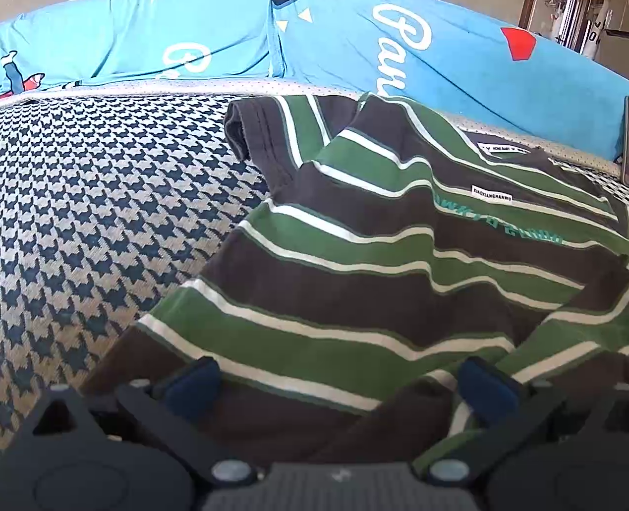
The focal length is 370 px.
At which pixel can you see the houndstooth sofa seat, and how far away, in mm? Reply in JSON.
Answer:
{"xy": [59, 240], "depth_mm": 213}

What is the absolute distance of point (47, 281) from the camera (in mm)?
184

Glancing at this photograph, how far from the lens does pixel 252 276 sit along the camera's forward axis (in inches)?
7.69

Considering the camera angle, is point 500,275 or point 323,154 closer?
point 500,275

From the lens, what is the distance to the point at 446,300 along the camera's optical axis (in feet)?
0.63

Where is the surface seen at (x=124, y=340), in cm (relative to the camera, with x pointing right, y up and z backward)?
(-8.5, -3.6, -14.6)

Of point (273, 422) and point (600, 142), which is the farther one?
point (600, 142)

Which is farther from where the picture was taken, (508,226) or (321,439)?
(508,226)

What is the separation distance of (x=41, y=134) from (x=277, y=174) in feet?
1.08

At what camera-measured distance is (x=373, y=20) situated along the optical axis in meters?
0.41

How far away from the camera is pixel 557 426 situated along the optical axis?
0.07 m

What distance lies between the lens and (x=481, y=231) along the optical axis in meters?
0.25

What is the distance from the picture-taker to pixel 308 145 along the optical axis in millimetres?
288

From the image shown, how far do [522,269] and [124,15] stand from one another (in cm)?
60.7

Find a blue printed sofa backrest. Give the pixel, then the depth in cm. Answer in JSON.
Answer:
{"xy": [332, 42], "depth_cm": 42.8}

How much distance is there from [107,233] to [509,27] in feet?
1.82

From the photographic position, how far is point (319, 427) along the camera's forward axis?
133mm

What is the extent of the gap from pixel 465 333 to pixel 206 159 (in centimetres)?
24.6

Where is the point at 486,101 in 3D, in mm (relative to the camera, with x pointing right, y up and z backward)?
(231, 216, -438)
